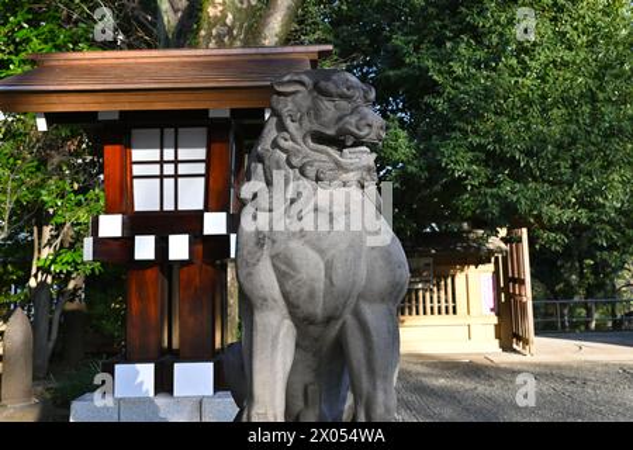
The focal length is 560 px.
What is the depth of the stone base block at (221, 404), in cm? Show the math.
Edge pixels: (200, 408), (238, 408)
True size ≈ 37.1 cm
Apparent size = 238 − 200 = 38 px
Depth = focal length × true size / apparent size = 560 × 37.1 / 38 = 546.7 cm
